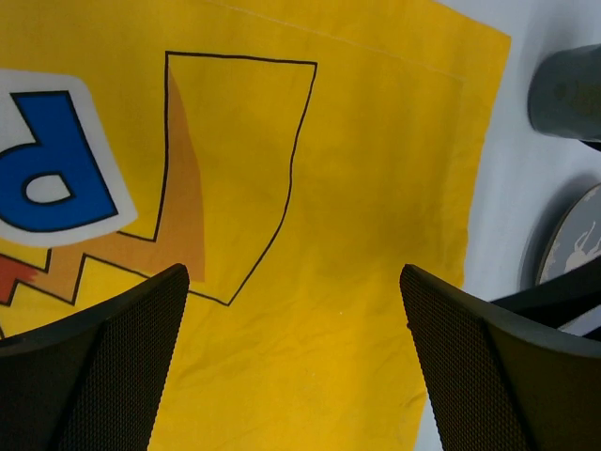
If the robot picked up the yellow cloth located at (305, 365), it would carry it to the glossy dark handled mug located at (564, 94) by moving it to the right in the frame.
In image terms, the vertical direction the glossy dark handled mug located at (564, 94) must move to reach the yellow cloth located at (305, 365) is down.
